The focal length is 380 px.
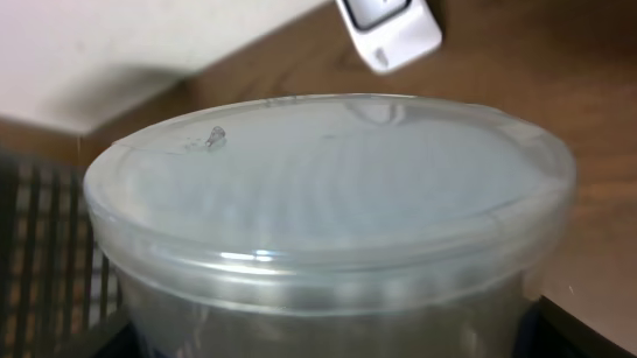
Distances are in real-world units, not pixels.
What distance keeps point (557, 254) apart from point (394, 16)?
0.935 ft

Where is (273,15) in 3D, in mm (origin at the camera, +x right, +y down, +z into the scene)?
(-66, -244, 559)

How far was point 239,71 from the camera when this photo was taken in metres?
0.621

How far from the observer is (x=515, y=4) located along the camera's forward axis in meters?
0.391

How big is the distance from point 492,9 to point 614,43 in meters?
0.123

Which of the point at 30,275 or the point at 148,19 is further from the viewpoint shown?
the point at 148,19

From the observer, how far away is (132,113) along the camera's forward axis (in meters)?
0.793

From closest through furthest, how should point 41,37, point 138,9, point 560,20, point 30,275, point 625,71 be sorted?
point 625,71 < point 560,20 < point 30,275 < point 138,9 < point 41,37

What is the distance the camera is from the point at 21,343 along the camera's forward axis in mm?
425

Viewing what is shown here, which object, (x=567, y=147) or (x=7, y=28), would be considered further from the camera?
(x=7, y=28)

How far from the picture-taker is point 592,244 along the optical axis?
0.327m

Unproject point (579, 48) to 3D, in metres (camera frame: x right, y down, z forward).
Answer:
(0.253, -0.126, 0.352)

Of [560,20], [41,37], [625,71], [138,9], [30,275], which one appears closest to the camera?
[625,71]

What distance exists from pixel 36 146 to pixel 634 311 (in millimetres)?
1069

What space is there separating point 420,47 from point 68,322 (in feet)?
1.745

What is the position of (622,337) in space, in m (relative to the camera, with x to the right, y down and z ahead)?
(0.253, 0.132, 0.308)

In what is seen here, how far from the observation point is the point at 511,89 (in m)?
0.382

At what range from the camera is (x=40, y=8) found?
20.18 inches

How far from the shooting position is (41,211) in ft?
1.521

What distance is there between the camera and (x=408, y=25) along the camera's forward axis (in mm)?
393

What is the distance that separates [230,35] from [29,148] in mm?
581

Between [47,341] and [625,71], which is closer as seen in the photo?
[625,71]

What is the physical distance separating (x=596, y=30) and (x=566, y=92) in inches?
2.51
